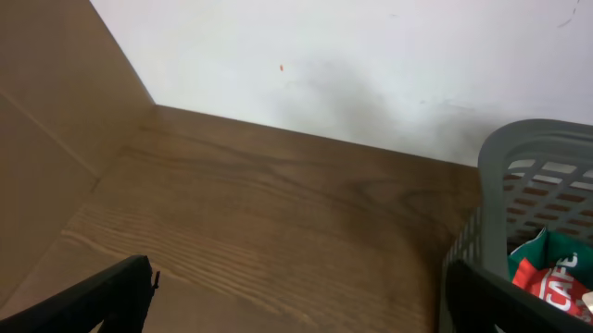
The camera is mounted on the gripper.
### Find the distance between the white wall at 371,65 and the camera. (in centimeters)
46.8 cm

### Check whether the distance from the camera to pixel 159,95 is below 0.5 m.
no

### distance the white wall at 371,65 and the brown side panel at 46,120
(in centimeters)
54.1 cm

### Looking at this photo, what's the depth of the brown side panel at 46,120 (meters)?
0.498 m

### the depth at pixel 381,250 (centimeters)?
51.1 cm

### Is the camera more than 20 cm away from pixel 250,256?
yes

